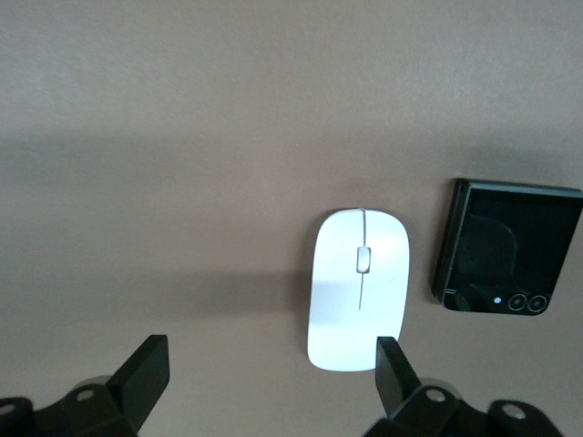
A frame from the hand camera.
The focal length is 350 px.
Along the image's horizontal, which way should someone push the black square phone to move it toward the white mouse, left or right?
left

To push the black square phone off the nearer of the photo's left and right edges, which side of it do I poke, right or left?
left

